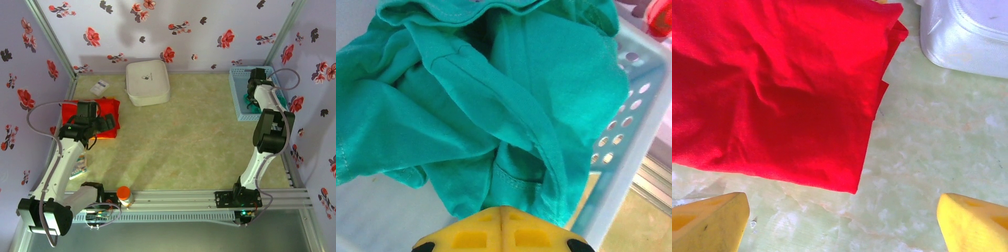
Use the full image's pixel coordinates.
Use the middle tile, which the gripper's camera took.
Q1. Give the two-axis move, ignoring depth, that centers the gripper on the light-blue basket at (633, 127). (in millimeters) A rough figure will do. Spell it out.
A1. eighty-six millimetres to the right and eighteen millimetres up

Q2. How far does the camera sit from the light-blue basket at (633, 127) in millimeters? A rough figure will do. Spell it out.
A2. one hundred thirty-six millimetres

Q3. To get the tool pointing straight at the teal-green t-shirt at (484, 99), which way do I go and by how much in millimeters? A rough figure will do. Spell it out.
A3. seven millimetres to the left and forty-four millimetres up

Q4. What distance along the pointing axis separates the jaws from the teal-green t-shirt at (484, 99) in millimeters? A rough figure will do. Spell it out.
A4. twenty-eight millimetres

